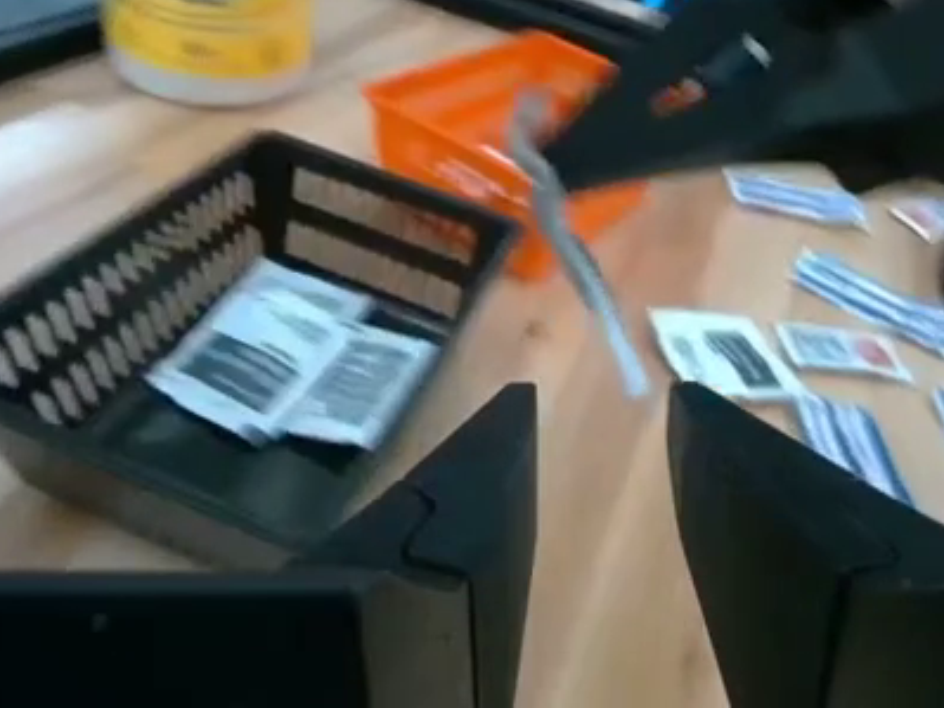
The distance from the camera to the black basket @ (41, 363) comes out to 21.7 cm.
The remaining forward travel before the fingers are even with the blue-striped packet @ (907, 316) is 27.4 cm.
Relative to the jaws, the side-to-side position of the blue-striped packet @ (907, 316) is 18.2 cm right.
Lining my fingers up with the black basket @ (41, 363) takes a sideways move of 15.2 cm left.
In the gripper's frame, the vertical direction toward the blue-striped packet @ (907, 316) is down.
